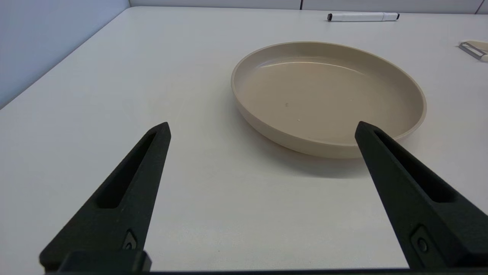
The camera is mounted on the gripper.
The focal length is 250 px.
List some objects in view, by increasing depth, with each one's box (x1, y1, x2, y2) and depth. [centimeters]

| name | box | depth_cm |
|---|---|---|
| beige oval tray | [231, 42, 426, 158] | 29.9 |
| white marker pen | [327, 12, 400, 22] | 51.1 |

